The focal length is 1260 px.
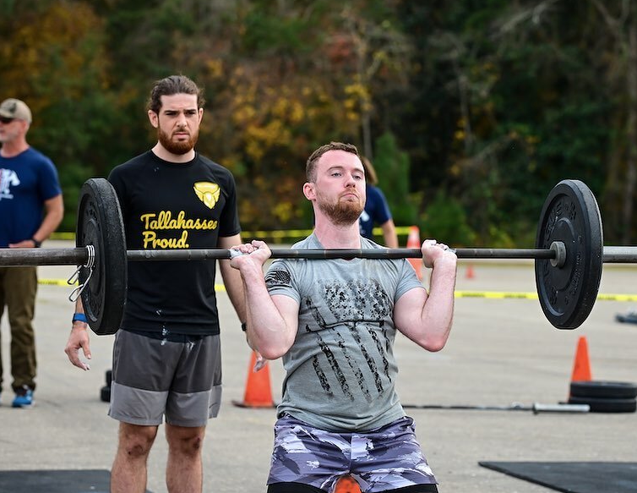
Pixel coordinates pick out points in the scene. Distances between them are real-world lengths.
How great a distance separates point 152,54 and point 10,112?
3373cm

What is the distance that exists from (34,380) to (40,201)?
1352 mm

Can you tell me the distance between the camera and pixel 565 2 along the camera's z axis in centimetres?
3473

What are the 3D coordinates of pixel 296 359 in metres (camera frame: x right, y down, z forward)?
(-0.07, 0.38, 4.18)

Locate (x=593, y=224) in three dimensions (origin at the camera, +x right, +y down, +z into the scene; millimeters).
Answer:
(998, -80, 4555)

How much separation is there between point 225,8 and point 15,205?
109 ft

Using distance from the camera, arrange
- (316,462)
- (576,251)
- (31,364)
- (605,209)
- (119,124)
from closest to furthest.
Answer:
1. (316,462)
2. (576,251)
3. (31,364)
4. (605,209)
5. (119,124)

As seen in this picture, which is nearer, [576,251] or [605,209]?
[576,251]

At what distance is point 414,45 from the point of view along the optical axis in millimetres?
37863

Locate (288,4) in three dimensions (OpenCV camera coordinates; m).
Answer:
(-0.98, -7.92, 41.12)

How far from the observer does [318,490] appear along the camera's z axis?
12.9 feet

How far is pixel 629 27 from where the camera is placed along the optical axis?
3364 cm

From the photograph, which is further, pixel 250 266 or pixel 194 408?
pixel 194 408

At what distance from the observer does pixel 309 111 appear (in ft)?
125

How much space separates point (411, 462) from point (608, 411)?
5.70 metres

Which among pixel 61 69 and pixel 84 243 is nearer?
pixel 84 243

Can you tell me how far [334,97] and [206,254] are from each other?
3401 cm

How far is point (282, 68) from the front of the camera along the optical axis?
39052 mm

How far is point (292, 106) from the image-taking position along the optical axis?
125ft

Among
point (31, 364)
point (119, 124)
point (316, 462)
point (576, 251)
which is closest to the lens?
point (316, 462)

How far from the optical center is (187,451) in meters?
4.98

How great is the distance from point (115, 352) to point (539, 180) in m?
33.6

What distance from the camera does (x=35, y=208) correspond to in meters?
8.72
